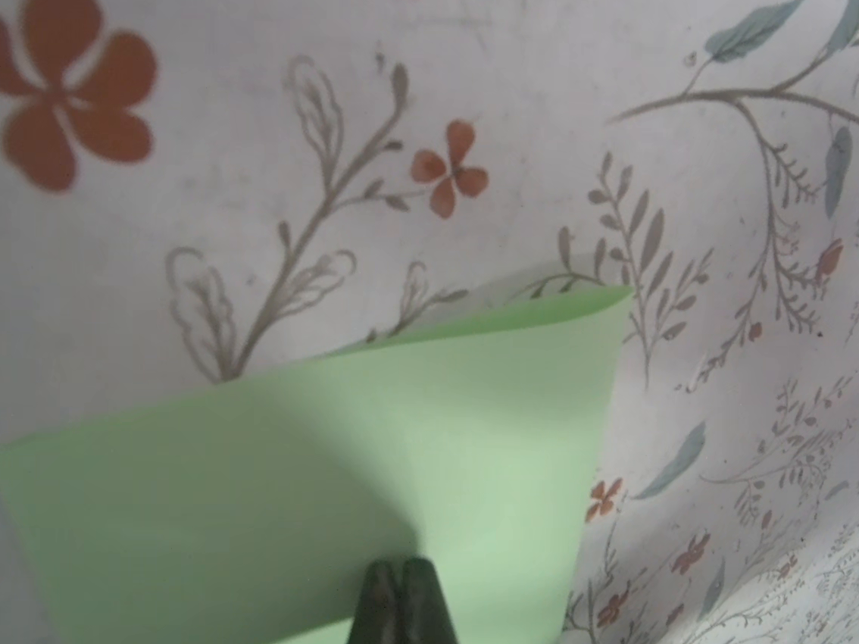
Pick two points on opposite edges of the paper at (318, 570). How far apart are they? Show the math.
Real span ≈ 10.1 cm
Edge pixels: (60, 640), (585, 499)
Span in the image = √((585 − 60)² + (640 − 499)²) = 544 px
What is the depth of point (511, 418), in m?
0.095
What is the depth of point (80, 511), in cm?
6.4
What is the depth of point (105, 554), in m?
0.068
